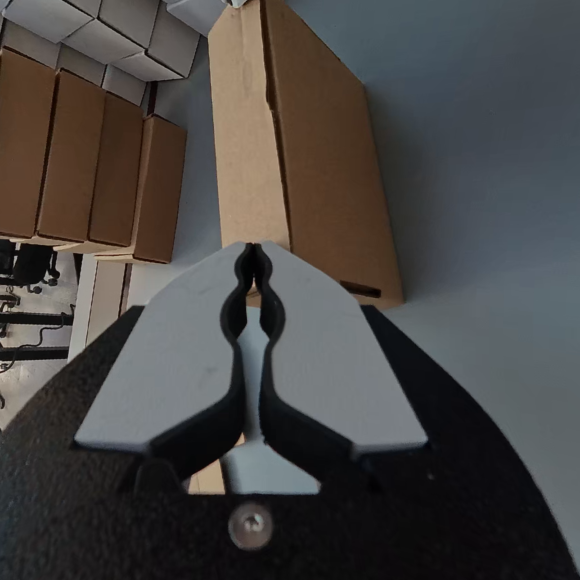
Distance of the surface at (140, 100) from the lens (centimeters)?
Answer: 46.5 centimeters
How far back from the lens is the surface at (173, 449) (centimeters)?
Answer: 6.4 centimeters
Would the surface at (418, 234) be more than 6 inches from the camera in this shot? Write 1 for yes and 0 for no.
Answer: 1
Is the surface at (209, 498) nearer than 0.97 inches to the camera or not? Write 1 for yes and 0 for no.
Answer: 0
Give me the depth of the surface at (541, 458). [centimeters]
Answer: 17.3 centimeters
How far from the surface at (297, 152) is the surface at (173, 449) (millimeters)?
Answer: 133 millimeters
